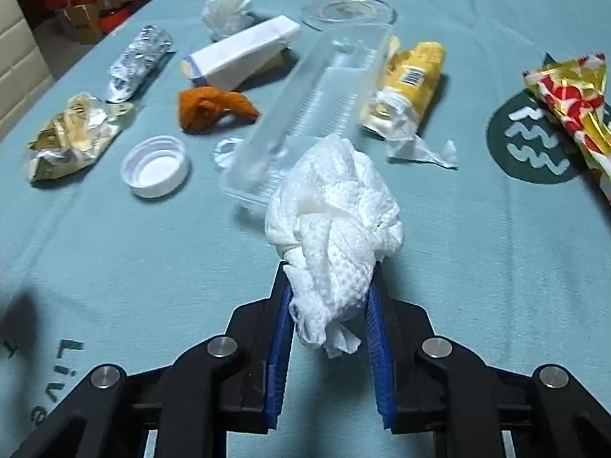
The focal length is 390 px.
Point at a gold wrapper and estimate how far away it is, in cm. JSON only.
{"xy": [76, 134], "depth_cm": 21.0}
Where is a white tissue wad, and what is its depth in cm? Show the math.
Position in the image: (332, 219)
Edge pixels: (266, 217), (375, 263)
Size in pixels = sqrt((375 - 266)^2 + (263 - 217)^2) = 118 px
Actual size ≈ 3.7 cm
Depth = focal length * actual size / size in pixels = 390 * 3.7 / 118 = 12.2 cm
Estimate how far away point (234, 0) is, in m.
0.279
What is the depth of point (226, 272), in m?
0.169
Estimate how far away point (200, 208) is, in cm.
19.3
